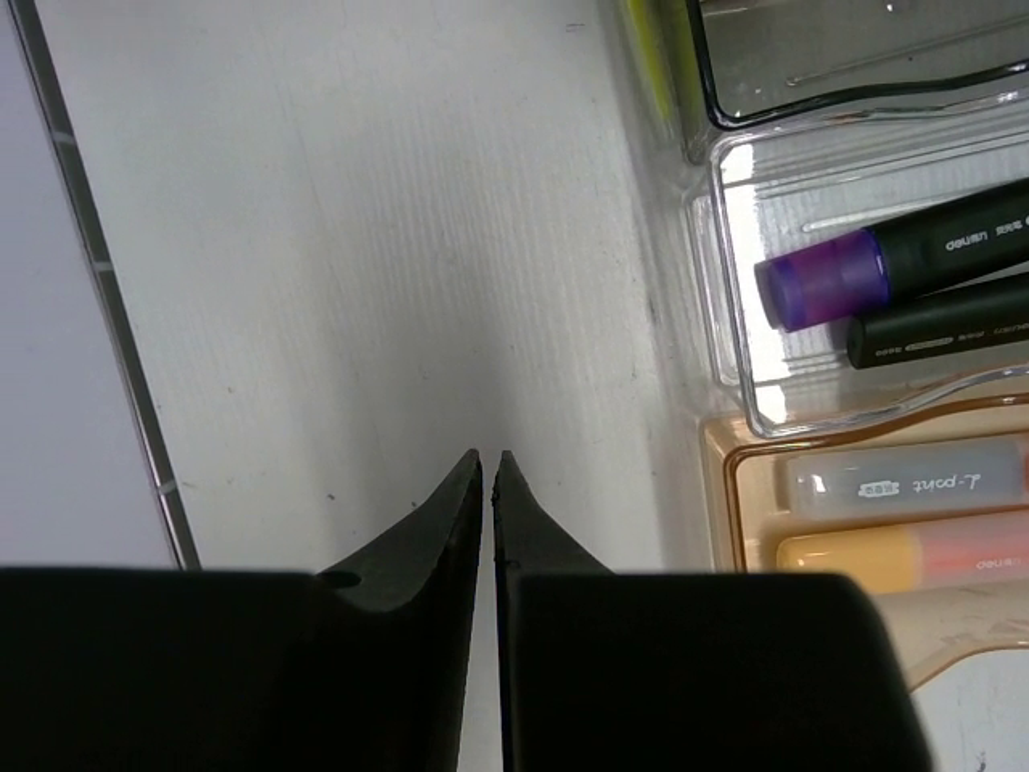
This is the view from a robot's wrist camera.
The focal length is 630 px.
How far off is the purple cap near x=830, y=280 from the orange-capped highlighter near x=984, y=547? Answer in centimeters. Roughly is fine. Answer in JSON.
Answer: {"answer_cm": 10}
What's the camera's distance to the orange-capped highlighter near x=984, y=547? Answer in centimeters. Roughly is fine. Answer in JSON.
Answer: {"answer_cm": 21}
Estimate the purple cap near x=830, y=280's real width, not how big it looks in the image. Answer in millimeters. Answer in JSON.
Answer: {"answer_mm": 25}
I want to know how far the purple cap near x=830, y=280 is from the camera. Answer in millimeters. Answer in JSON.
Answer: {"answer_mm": 205}
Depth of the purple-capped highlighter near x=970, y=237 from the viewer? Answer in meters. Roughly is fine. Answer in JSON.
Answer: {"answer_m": 0.20}
